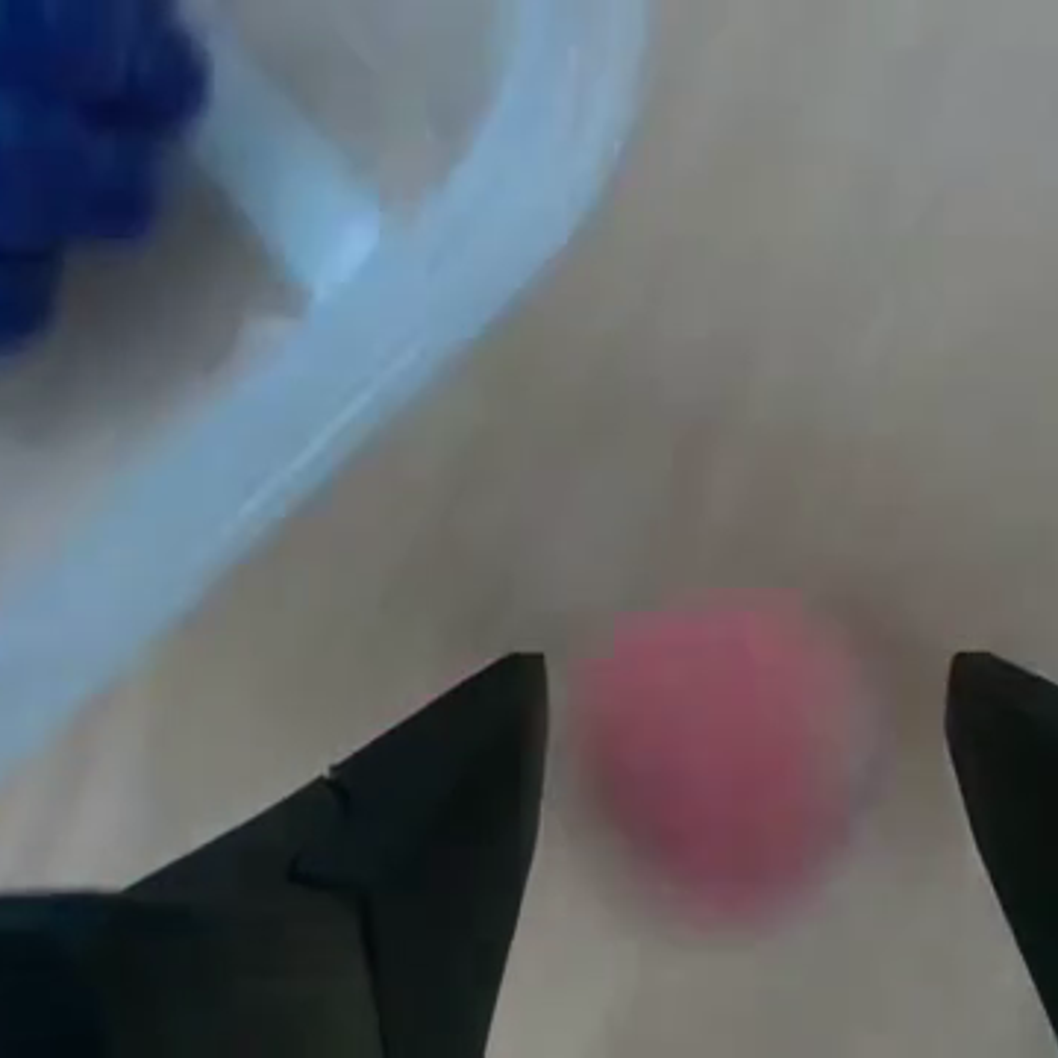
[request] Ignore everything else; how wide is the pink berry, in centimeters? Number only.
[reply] 3.5
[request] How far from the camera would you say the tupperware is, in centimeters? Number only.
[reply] 11.9
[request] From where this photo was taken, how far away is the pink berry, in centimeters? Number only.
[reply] 12.2
